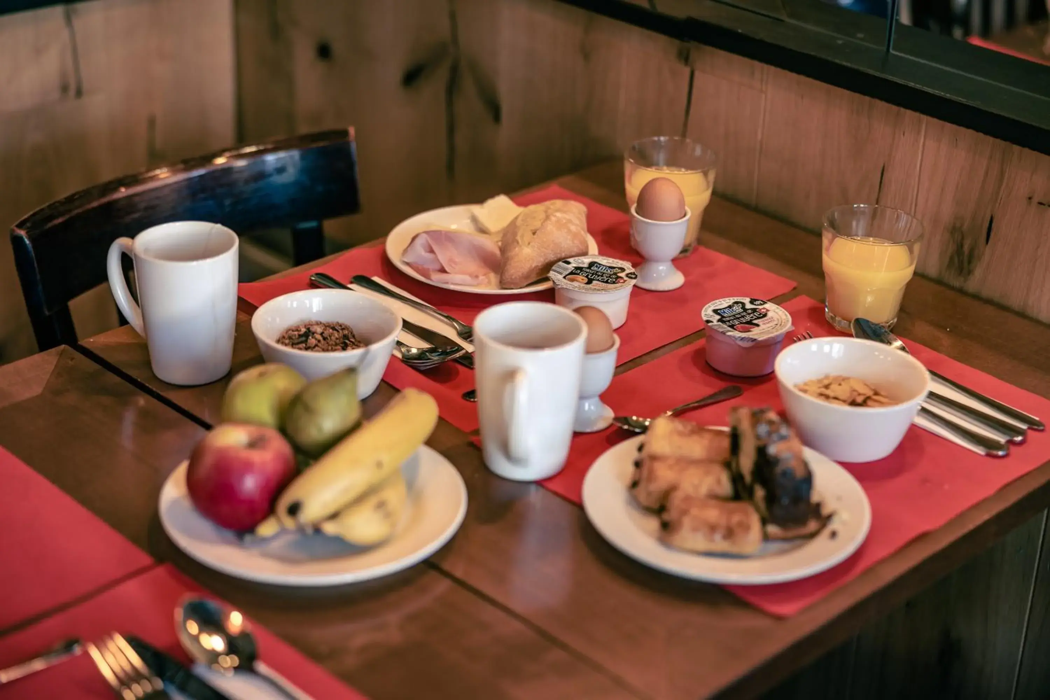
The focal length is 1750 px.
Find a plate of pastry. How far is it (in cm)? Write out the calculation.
Pixel: (726, 501)
Endpoints: (583, 486), (870, 515)
Apparent size = √((870 − 583)² + (515 − 486)²) = 288 px
True size ≈ 17.7 cm
Depth = focal length × true size / apparent size = 1750 × 17.7 / 288 = 107.6 cm
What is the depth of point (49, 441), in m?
1.170
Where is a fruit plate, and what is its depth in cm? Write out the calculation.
Pixel: (320, 548)
Endpoints: (180, 548), (461, 518)
Apparent size = √((461 − 180)² + (548 − 518)²) = 283 px
True size ≈ 17.2 cm
Depth = focal length × true size / apparent size = 1750 × 17.2 / 283 = 106.4 cm
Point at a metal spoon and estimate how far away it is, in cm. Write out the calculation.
Pixel: (980, 398)
Endpoints: (854, 320), (1043, 429)
Apparent size = √((1043 − 854)² + (429 − 320)²) = 218 px
True size ≈ 16.1 cm
Depth = focal length × true size / apparent size = 1750 × 16.1 / 218 = 129.2 cm
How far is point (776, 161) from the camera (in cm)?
156.7
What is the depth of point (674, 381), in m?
1.257
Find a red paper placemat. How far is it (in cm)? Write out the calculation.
Pixel: (612, 240)
Endpoints: (251, 303), (793, 282)
Apparent size = √((793 − 251)² + (303 − 282)²) = 542 px
True size ≈ 42.9 cm
Depth = focal length × true size / apparent size = 1750 × 42.9 / 542 = 138.5 cm
